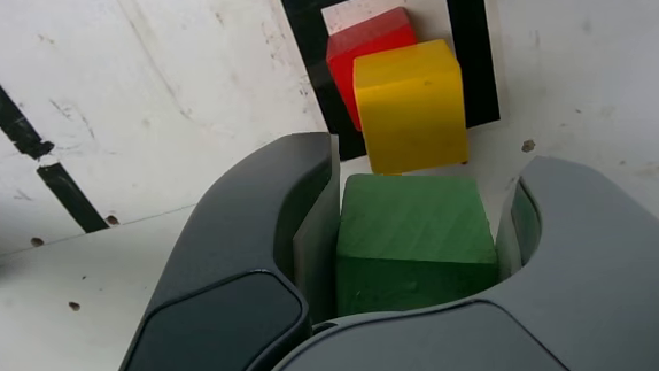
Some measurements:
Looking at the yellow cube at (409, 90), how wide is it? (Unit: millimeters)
39 mm
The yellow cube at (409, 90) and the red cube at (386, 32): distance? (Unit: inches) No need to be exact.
2 in
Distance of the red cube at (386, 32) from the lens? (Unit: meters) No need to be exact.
0.20 m
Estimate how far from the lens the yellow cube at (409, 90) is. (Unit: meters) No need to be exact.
0.17 m
